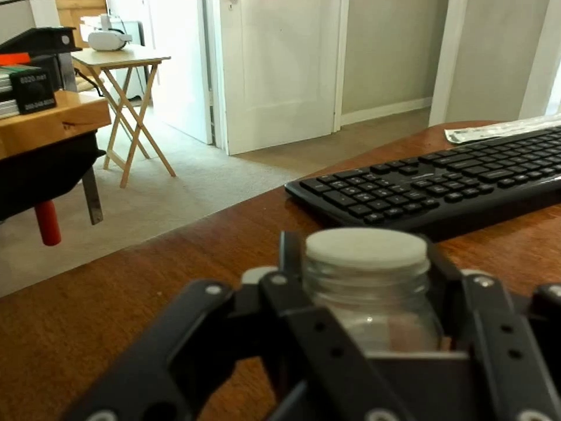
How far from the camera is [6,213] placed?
410 mm

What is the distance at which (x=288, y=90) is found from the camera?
9.642 feet

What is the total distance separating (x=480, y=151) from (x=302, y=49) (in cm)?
259.9

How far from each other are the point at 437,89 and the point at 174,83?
6.178ft

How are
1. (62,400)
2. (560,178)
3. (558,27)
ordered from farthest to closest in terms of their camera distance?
(558,27), (560,178), (62,400)

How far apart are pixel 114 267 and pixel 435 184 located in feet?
0.923

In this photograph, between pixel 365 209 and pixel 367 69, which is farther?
pixel 367 69

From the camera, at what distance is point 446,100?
2.350 meters

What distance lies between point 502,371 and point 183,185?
242.3 cm

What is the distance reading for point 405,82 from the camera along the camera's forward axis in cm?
366.4

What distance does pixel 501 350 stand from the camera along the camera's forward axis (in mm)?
89

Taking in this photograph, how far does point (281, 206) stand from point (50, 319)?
21.0 cm

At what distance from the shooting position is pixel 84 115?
448 millimetres

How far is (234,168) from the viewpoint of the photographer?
8.670 feet

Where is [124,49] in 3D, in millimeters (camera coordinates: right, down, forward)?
(-932, -961, 2553)

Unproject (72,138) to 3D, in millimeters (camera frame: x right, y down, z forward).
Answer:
(-219, -75, 448)

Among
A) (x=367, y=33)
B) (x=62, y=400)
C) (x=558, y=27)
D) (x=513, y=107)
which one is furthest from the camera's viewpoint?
(x=367, y=33)

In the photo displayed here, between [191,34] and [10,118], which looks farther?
[191,34]

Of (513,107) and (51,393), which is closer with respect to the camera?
(51,393)

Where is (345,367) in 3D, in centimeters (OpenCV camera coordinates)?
(1.2, 3.0, 8.2)

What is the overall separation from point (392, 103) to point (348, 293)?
3770 mm

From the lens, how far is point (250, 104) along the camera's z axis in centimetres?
281.5

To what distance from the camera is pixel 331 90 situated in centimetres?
313.6
